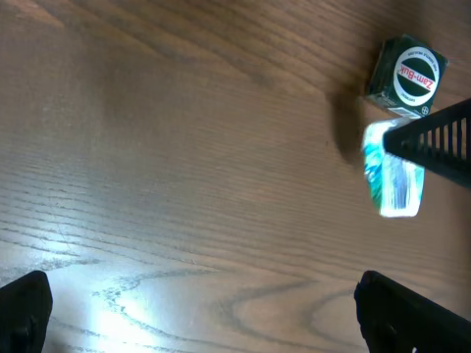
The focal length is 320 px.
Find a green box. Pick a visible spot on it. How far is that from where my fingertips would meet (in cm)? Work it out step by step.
Where the fingertips would meet: at (197, 290), depth ≈ 9.5 cm
Green box: at (410, 67), depth ≈ 30.6 cm
Forward = object depth − fingertip depth = 30.6 − 9.5 = 21.1 cm
Right of the fingertips ≈ 20.5 cm
Down from the fingertips ≈ -14.1 cm
Distance = √(forward² + right² + down²) = √(21.1² + 20.5² + (-14.1)²) = 32.6 cm
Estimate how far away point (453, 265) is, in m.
0.392
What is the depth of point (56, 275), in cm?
26.9
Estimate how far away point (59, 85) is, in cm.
25.0
